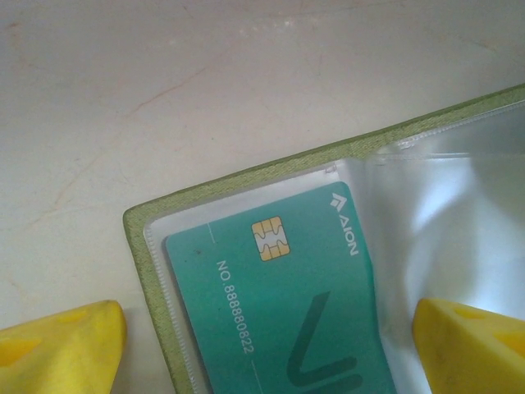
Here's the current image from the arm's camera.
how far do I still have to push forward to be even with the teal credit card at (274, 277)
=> 0.005 meters
